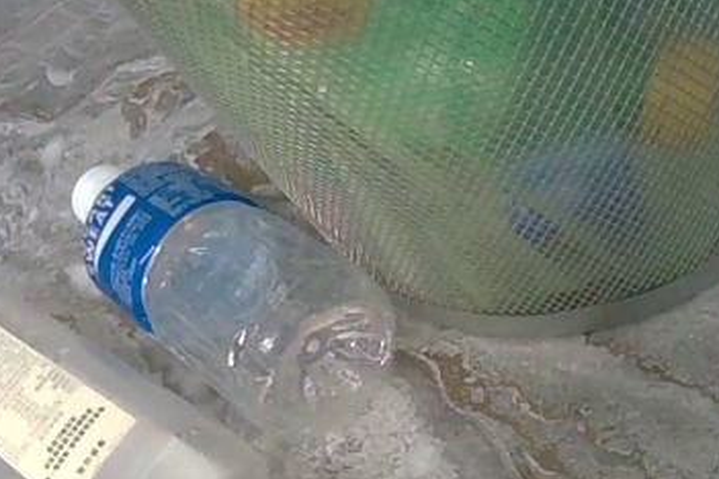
[request] Using clock directions with 12 straight ahead, is the blue label at pixel (134,213) nearer 3 o'clock or 9 o'clock for someone in front of the camera facing it?
[reply] 3 o'clock
[request] If the box drawn around the blue label at pixel (134,213) is expanded until it covers the blue-labelled bottle at pixel (242,295) too, which vertical edge of the box stays where it was, the left or right one?
[reply] left
[request] If a cursor that belongs on the blue-labelled bottle at pixel (242,295) sat on the white label at pixel (48,424) instead, which way would it be off, right or left?
[reply] left
[request] Laying a cloth over one half of the frame, left or right, which half leaves the white label at pixel (48,424) covered?
[reply] left
[request] If a printer prints this photo starting from its top edge, which of the white label at pixel (48,424) or the blue-labelled bottle at pixel (242,295) gets printed first?
[reply] the blue-labelled bottle
